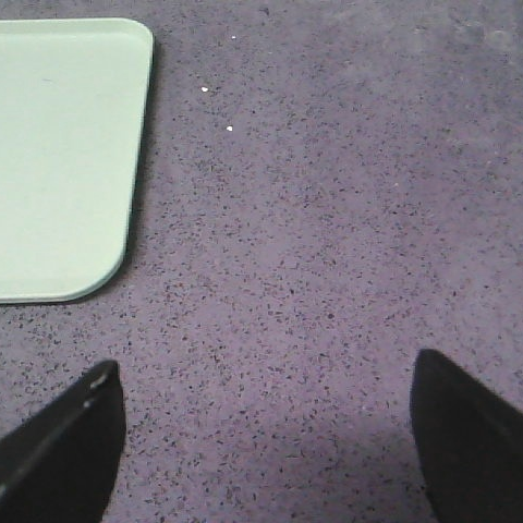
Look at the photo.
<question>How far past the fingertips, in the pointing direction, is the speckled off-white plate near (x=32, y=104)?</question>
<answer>Approx. 31.8 centimeters</answer>
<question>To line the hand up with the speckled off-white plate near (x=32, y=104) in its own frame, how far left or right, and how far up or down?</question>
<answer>18.0 centimeters to the left, then 3.0 centimeters up</answer>
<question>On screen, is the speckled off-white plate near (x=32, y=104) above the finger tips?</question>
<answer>Yes</answer>
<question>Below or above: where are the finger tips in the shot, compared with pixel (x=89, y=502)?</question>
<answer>Above</answer>
